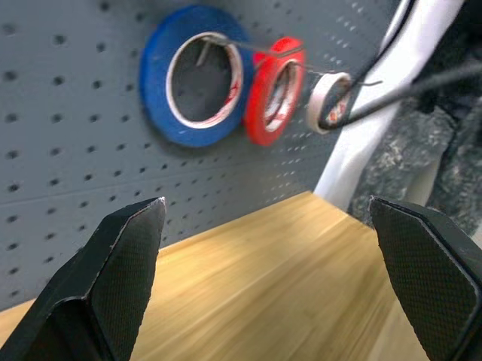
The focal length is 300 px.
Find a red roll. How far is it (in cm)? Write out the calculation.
Pixel: (261, 128)
Endpoints: (267, 145), (280, 58)
Apparent size = √((280 - 267)² + (145 - 58)²) = 88 px
Physical size ≈ 9.8 cm
Depth = focal length × physical size / apparent size = 300 × 9.8 / 88 = 33.4 cm
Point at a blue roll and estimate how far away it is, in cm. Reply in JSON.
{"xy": [191, 22], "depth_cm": 22.1}
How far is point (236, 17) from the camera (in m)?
0.26
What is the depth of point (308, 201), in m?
0.59
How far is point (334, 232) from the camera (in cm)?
51.2
